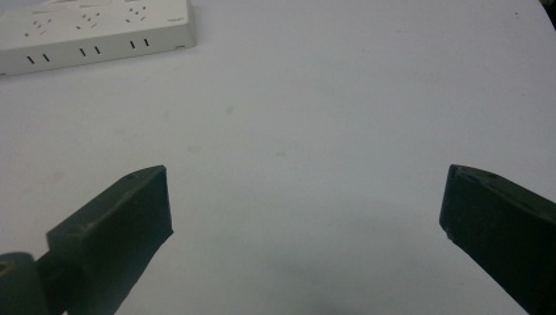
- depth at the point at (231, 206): 168 millimeters.
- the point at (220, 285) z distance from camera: 139 millimeters.
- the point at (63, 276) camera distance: 56 millimeters.
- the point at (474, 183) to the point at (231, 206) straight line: 123 millimeters.
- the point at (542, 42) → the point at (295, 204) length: 290 millimeters.
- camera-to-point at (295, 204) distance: 167 millimeters.
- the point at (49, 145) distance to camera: 208 millimeters.
